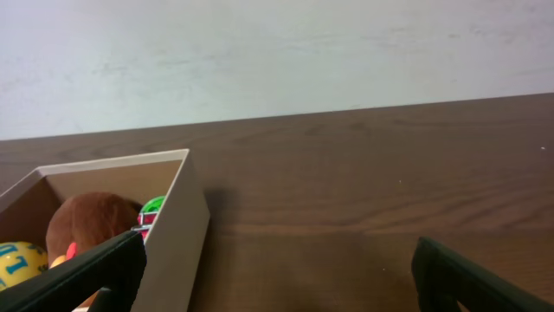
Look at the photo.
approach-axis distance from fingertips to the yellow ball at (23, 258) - 103mm
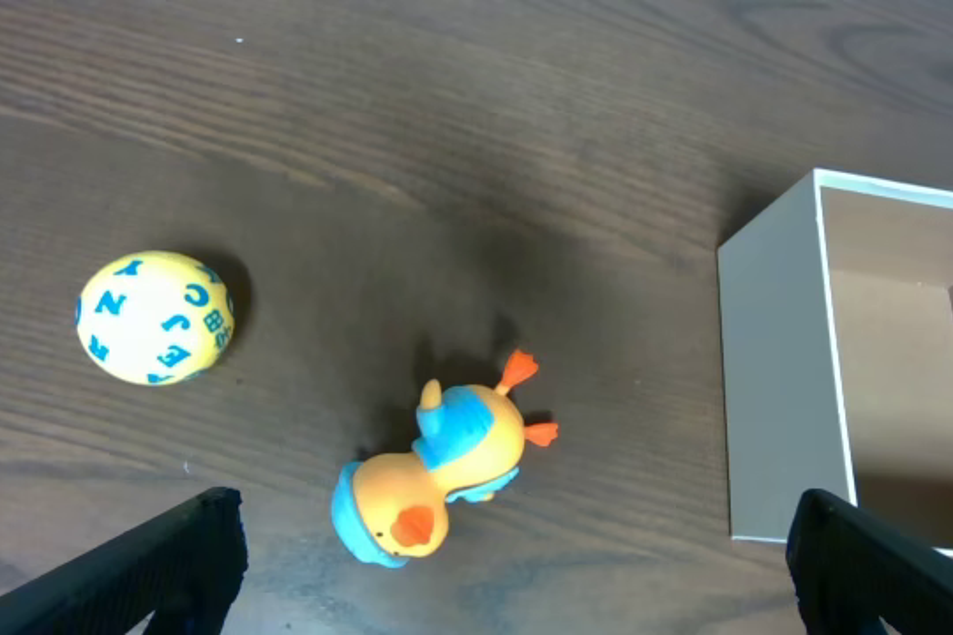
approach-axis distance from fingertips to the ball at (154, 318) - 156mm
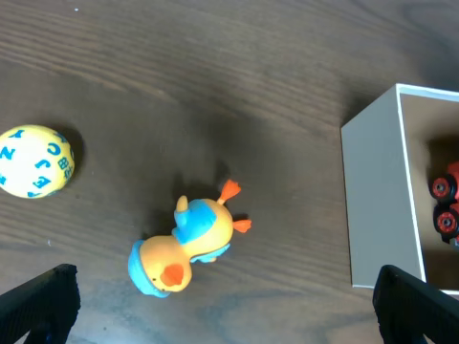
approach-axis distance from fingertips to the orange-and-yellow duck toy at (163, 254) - 131mm
